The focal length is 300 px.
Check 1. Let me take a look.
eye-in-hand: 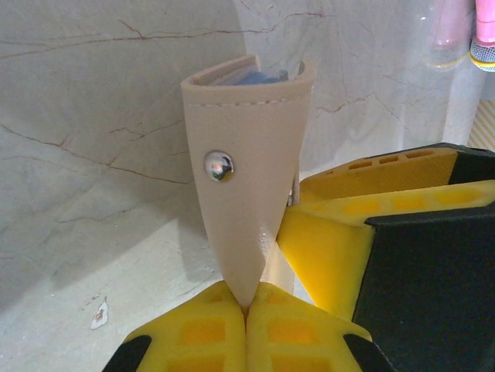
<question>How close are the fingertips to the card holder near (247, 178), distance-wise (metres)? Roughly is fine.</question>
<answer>0.04</answer>
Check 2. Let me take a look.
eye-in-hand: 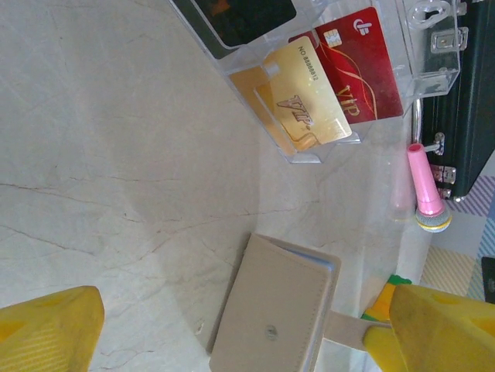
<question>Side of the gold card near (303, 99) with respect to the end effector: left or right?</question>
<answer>right</answer>
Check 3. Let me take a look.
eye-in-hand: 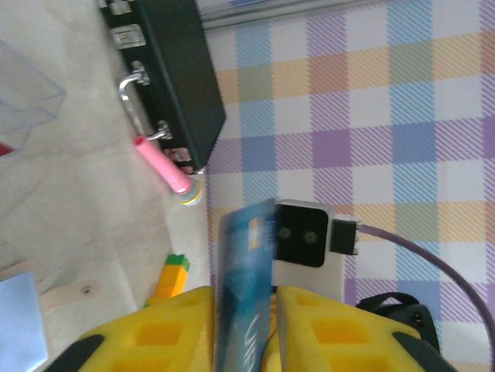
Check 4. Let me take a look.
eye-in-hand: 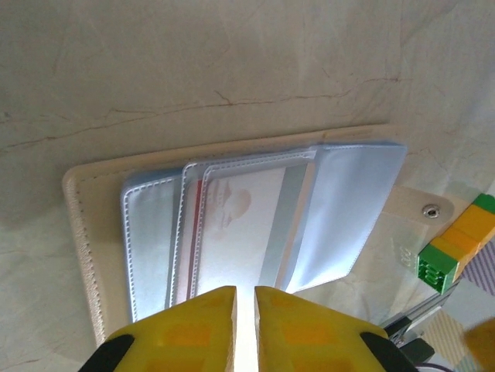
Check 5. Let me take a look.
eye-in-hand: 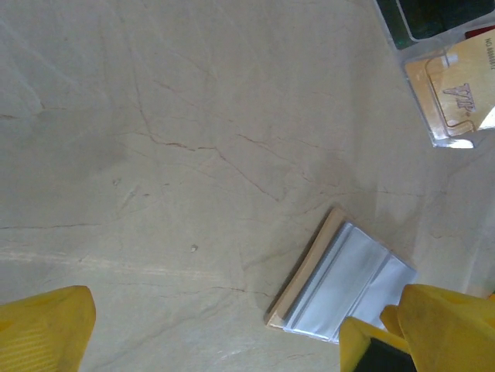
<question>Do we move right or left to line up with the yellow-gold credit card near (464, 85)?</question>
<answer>right</answer>
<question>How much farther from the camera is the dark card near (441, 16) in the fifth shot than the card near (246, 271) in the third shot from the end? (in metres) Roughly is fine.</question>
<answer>0.10</answer>
